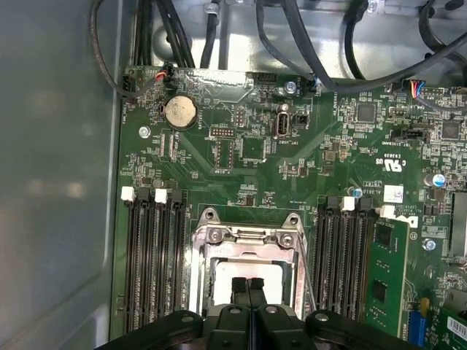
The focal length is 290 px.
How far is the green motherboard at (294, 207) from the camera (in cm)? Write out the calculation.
True size ≈ 22.5 cm
Opposite edges: (117, 202), (454, 213)
Apparent size = sqrt((454 - 117)^2 + (213 - 202)^2) = 337 px
Distance from the camera = focal length * true size / apparent size = 290 * 22.5 / 337 = 19.4 cm
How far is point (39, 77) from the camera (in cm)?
11.1
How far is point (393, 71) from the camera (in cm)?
20.4
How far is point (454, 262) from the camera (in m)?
0.193
